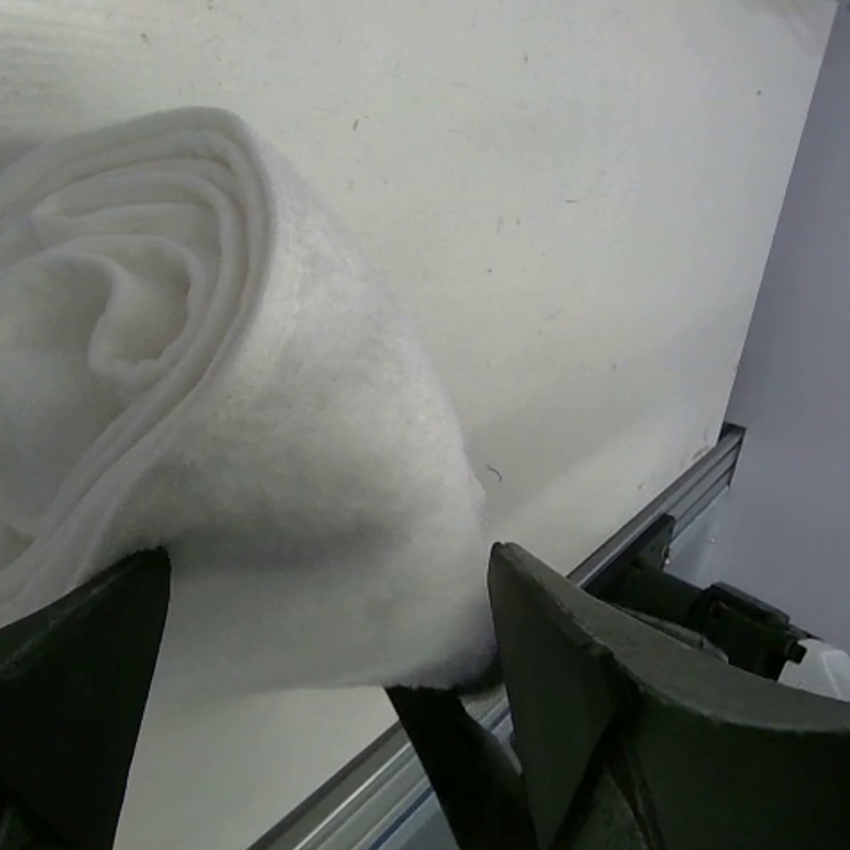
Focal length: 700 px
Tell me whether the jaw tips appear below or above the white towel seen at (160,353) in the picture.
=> below
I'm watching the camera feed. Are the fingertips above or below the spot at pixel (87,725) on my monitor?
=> above
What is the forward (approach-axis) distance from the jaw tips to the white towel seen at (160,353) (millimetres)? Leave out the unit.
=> 16
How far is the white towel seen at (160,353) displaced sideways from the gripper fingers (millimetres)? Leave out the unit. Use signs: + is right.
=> -30
